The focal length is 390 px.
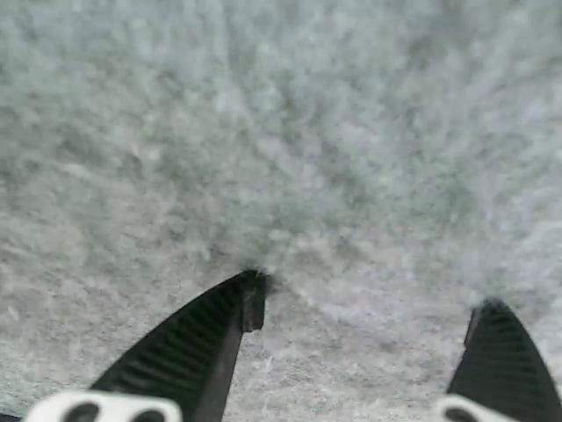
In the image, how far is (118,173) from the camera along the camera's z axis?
85mm

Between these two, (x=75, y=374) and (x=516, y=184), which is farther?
(x=75, y=374)

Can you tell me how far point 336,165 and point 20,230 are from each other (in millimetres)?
85

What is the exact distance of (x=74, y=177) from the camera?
8.7 centimetres

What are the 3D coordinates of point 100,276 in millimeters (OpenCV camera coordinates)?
(-55, 19, 116)

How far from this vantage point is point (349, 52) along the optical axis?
0.061 m

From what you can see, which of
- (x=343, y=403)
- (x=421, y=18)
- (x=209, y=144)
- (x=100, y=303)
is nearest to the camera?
(x=421, y=18)

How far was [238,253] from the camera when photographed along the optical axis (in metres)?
0.100

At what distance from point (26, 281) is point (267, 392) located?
10.0 centimetres

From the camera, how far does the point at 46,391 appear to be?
203 mm

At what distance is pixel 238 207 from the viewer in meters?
0.088

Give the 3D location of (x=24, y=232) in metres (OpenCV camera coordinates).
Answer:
(-0.070, 0.005, 0.104)

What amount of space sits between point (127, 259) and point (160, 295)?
1.8 cm

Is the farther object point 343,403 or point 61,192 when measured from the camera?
point 343,403

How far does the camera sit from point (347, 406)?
0.167 meters

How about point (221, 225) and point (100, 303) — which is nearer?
point (221, 225)

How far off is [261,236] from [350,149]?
0.033 meters

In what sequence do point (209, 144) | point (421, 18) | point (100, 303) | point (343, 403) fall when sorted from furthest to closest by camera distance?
point (343, 403)
point (100, 303)
point (209, 144)
point (421, 18)

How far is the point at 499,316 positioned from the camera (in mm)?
101

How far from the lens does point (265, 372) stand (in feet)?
0.497

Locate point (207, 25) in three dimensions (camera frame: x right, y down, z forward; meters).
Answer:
(-0.012, -0.028, 0.061)
